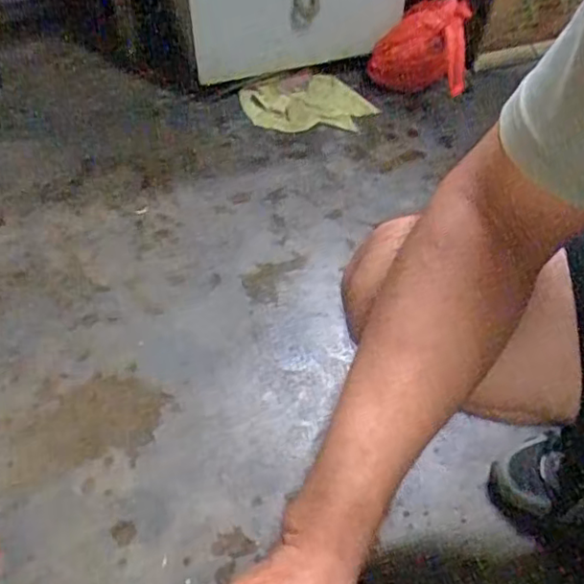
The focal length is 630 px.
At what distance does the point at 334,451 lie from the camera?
35.3 centimetres

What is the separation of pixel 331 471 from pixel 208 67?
1.048m

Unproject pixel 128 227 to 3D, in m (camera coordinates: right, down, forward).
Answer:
(-0.274, -0.107, 1.047)

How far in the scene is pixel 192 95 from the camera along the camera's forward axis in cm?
125.6

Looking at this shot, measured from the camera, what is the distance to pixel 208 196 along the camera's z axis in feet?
3.547

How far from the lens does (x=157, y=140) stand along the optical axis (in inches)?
47.07

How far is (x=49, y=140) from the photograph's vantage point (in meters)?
1.235

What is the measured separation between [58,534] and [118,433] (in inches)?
5.16

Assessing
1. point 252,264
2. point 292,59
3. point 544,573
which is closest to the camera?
point 544,573

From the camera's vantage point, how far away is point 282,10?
114.1 centimetres

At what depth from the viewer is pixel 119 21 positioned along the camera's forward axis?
1.040m

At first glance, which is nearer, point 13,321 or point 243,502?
point 243,502

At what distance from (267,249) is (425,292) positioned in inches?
25.27

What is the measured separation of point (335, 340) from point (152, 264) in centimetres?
32.0

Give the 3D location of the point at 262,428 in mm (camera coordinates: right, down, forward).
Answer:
(-37, 171, 784)

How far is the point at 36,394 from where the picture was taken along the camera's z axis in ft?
2.711

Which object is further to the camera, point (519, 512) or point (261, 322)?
point (261, 322)

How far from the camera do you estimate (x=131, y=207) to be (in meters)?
1.063

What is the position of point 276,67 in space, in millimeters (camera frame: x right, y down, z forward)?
(-31, -457, 1281)

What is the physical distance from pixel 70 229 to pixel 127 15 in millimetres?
354

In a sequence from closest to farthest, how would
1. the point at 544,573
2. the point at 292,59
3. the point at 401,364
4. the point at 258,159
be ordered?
the point at 401,364
the point at 544,573
the point at 258,159
the point at 292,59

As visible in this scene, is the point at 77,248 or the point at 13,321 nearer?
the point at 13,321

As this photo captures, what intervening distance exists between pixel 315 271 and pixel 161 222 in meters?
0.280
